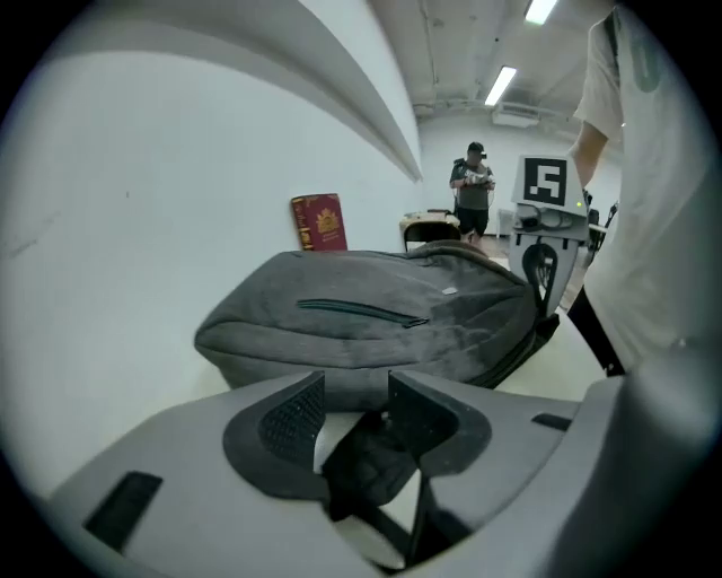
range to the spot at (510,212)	2575 mm
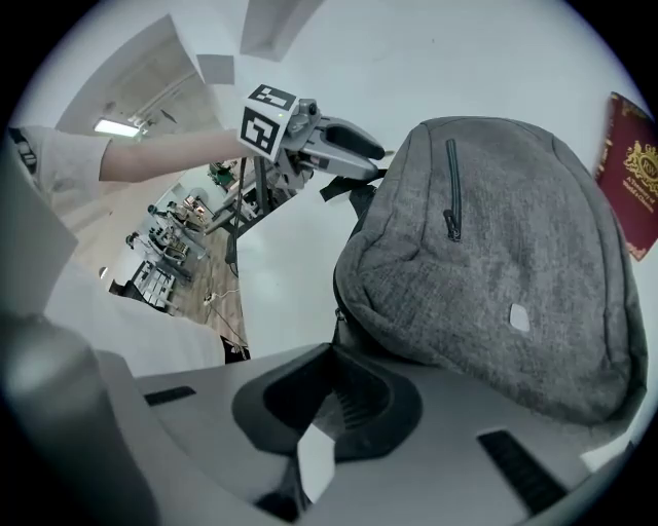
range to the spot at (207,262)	2629 mm
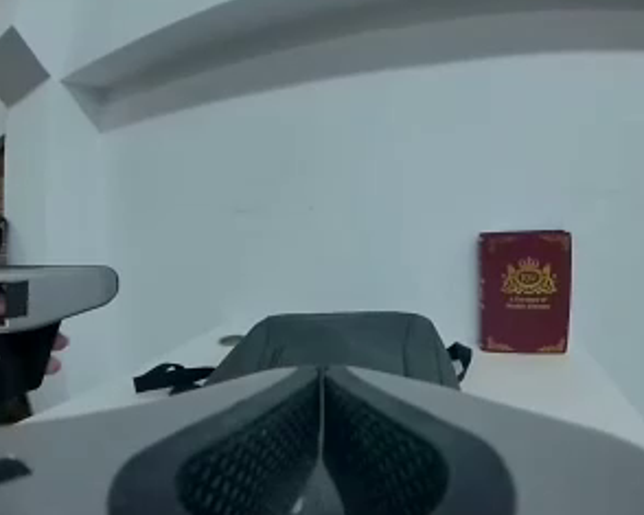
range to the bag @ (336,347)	484 mm
